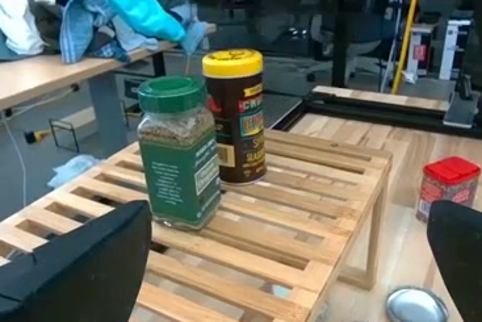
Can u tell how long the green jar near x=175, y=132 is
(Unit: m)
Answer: Roughly 0.11 m.
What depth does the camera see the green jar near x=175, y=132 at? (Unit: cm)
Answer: Roughly 28 cm.
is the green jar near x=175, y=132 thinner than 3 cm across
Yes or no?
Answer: No.
